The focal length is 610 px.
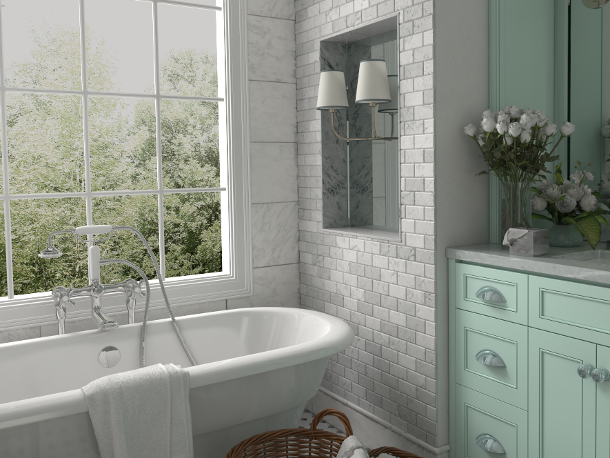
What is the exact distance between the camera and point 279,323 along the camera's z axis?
3307mm

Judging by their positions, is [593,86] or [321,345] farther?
[593,86]

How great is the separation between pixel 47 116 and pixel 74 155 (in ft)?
1.88

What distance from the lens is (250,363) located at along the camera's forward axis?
2.47 meters

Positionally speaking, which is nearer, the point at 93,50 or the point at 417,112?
the point at 417,112

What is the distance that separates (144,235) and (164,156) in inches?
44.8

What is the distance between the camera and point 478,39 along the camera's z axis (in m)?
2.85

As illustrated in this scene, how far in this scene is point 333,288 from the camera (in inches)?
139

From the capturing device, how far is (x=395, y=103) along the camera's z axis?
10.6ft

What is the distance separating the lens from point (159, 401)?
2232mm

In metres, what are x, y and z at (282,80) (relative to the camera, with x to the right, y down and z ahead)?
(-0.13, -0.91, 3.68)

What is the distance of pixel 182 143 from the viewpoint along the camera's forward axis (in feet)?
28.5

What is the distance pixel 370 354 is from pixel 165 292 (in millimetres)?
1120

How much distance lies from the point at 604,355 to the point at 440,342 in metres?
0.80

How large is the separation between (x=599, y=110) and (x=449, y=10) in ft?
2.89

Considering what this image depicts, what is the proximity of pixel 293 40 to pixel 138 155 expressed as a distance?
516 centimetres

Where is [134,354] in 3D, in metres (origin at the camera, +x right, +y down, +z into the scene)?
(-0.83, 0.61, 3.04)

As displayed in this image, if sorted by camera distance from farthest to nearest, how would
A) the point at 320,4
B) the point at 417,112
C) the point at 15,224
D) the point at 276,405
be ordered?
1. the point at 15,224
2. the point at 320,4
3. the point at 417,112
4. the point at 276,405

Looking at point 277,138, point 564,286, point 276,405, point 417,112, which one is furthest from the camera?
point 277,138

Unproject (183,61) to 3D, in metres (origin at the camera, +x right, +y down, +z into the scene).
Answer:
(-1.72, -2.37, 8.58)

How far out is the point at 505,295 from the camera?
8.44ft

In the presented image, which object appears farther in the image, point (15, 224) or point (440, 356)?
point (15, 224)

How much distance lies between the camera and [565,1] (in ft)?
9.77
